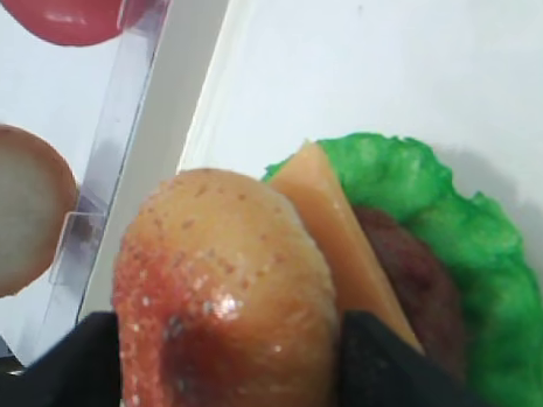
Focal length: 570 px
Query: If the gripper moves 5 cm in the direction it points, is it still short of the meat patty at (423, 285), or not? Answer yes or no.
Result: no
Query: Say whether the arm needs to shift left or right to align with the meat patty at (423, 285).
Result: right
